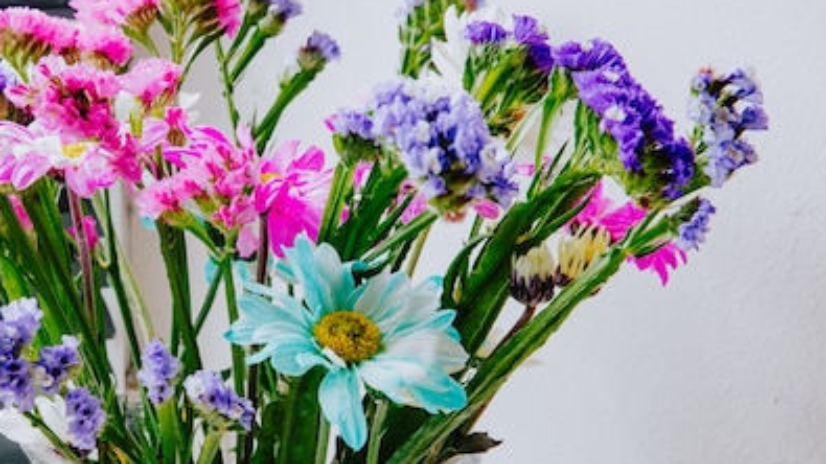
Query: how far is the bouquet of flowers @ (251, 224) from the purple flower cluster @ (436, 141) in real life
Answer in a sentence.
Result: The purple flower cluster @ (436, 141) and the bouquet of flowers @ (251, 224) sit about 138 mm from each other.
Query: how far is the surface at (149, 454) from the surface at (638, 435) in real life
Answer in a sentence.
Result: The surface at (638, 435) and the surface at (149, 454) sit about 225 mm from each other.
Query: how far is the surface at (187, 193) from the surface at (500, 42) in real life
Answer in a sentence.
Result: The surface at (500, 42) and the surface at (187, 193) sit about 118 mm from each other.
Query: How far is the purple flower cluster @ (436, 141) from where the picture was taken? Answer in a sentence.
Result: The camera depth at the purple flower cluster @ (436, 141) is 618 mm.
